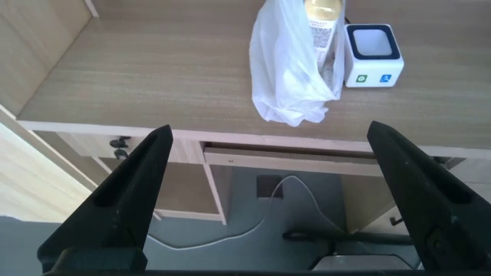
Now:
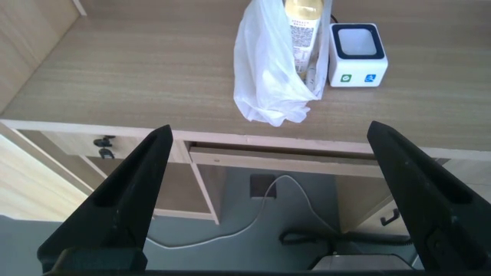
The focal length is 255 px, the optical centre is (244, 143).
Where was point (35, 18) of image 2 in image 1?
[50, 19]
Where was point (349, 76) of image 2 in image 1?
[365, 76]
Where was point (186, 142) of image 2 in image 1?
[201, 143]
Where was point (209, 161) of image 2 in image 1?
[223, 161]
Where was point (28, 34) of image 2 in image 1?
[44, 36]
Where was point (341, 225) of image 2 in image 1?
[348, 225]
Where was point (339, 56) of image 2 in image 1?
[355, 56]
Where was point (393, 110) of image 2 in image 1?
[409, 110]
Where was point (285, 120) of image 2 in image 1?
[303, 120]
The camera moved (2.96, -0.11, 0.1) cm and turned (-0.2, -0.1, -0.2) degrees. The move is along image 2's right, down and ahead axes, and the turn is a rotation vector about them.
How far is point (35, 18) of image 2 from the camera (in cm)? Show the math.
Same point in image 1: (50, 19)
Lens distortion: small
Corrected for the turn = (50, 19) rotated by (0.2, 0.1, 0.2) degrees = (51, 17)
Shift in x = 51 − 35 = 16 px
Pixels from centre = 51 − 244 = -193 px
Depth = (focal length × move right − pixels from centre × move ahead) / shift = (255 × 2.96 − (-193) × 0.1) / 16 = (754.8 − (-19.3)) / 16 = 774.1 / 16 = 48.4 cm
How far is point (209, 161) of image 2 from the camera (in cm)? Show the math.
Same point in image 1: (223, 161)
Lens distortion: small
Corrected for the turn = (223, 161) rotated by (0.2, 0.1, 0.2) degrees = (223, 160)
Shift in x = 223 − 209 = 14 px
Pixels from centre = 223 − 244 = -21 px
Depth = (focal length × move right − pixels from centre × move ahead) / shift = (255 × 2.96 − (-21) × 0.1) / 14 = (754.8 − (-2.1)) / 14 = 756.9 / 14 = 54.1 cm
